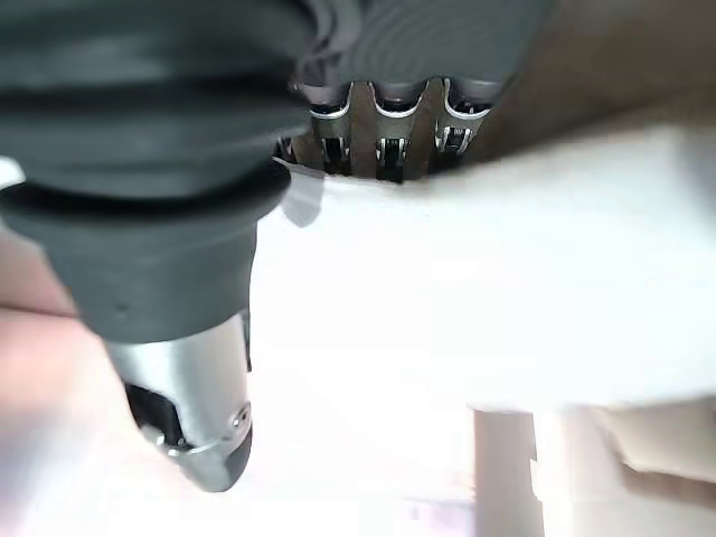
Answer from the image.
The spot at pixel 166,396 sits twenty centimetres from the camera.
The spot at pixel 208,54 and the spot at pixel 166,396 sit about seventeen centimetres from each other.
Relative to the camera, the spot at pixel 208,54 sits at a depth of eleven centimetres.
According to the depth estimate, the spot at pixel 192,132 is twelve centimetres from the camera.
